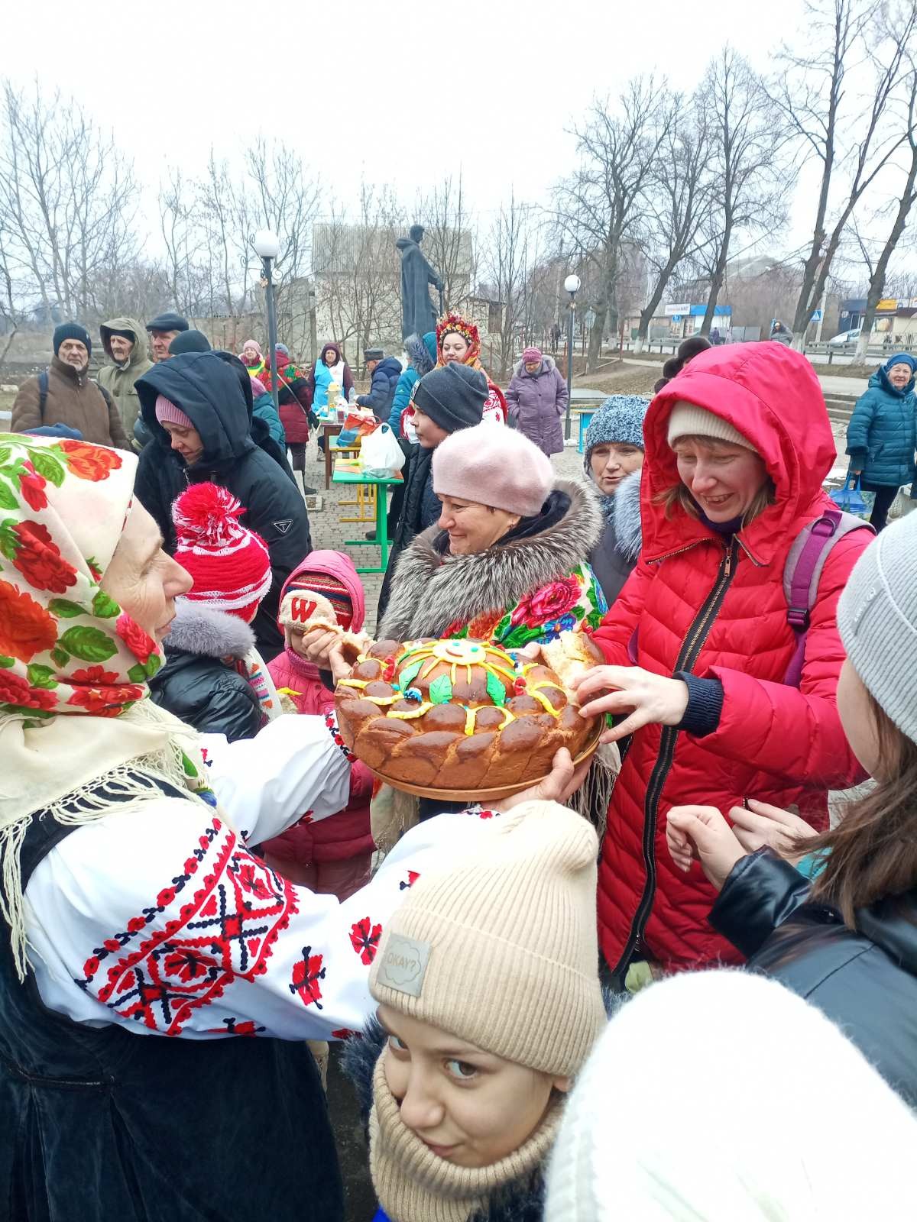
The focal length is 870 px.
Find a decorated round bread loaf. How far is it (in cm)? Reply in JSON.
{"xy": [458, 715], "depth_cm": 113.2}
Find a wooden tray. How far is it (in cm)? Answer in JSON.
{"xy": [489, 793], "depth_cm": 109.4}
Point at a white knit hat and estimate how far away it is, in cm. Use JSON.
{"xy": [507, 944], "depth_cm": 72.6}
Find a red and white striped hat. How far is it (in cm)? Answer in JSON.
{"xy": [220, 551], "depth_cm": 169.4}
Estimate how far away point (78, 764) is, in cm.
86.6
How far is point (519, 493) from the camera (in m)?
1.53
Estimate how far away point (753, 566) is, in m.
1.24
